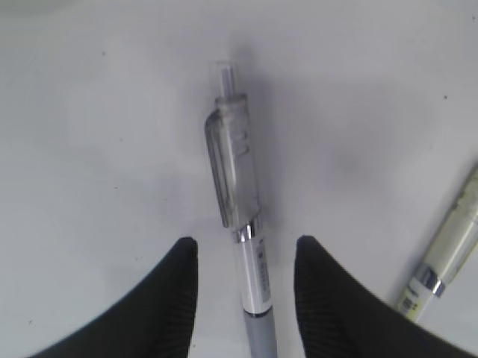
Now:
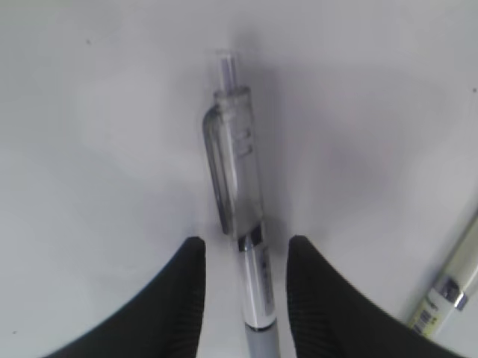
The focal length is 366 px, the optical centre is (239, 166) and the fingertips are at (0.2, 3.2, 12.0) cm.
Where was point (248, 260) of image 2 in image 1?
[246, 251]
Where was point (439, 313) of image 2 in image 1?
[419, 300]
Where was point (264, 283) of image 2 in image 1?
[260, 272]
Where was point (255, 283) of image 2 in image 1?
[253, 272]
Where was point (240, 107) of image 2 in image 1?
[238, 112]
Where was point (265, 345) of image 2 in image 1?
[262, 330]
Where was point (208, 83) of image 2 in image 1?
[209, 91]
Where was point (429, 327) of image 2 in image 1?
[410, 312]
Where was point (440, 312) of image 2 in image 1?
[420, 298]
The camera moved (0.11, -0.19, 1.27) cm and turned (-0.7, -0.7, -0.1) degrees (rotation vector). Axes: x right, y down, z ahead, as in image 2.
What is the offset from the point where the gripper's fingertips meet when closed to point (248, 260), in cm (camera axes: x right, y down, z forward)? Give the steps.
Same point in image 1: (246, 251)
Lens distortion: small
Without the rotation = (246, 251) rotated by (0.7, 0.7, 0.1) degrees = (250, 246)
Shift in y = 246 - 260 = -14 px
Pixels from centre = 246 - 166 = 80 px
Depth = (focal length · move down - pixels from centre · move ahead) / shift = (366 · (-0.19) - 80 · 1.27) / (-14) = (-69.54 - 101.6) / (-14) = -171.14 / (-14) = 12.2 cm
Right of the camera = (x - centre x) · depth / focal length = (248 - 239) · 12.2 / 366 = 0.3 cm
Down from the camera = (y - centre y) · depth / focal length = (260 - 166) · 12.2 / 366 = 3.1 cm
From the fingertips = (right, down, depth) - fingertips = (0.3, 3.1, 12.2) - (0.2, 3.2, 12.0) = (0.1, -0.1, 0.2) cm
Between the fingers? yes
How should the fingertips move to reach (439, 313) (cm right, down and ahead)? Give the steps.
Same point in image 1: (419, 300)
Lens distortion: small
Without the rotation = (419, 300) rotated by (0.7, 0.7, 0.1) degrees = (424, 296)
Shift in y = 296 - 313 = -17 px
Pixels from centre = 296 - 166 = 130 px
Depth = (focal length · move down - pixels from centre · move ahead) / shift = (366 · (-0.19) - 130 · 1.27) / (-17) = (-69.54 - 165.1) / (-17) = -234.64 / (-17) = 13.8 cm
Right of the camera = (x - centre x) · depth / focal length = (439 - 239) · 13.8 / 366 = 7.5 cm
Down from the camera = (y - centre y) · depth / focal length = (313 - 166) · 13.8 / 366 = 5.5 cm
From the fingertips = (right, down, depth) - fingertips = (7.5, 5.5, 13.8) - (0.2, 3.2, 12.0) = (7.3, 2.3, 1.8) cm
Between the fingers? no
